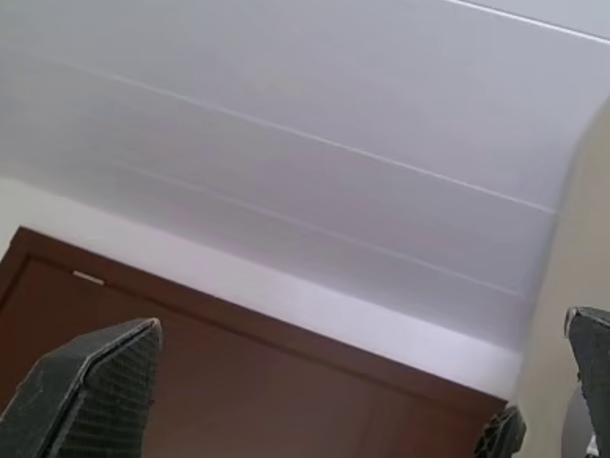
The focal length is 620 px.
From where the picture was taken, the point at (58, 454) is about 64 mm away.
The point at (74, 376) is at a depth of 72 mm.
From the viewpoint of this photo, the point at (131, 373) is 84 mm away.
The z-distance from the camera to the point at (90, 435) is 70 mm.
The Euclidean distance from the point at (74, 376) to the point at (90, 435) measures 7 mm.
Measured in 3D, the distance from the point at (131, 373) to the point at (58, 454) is 21 mm.
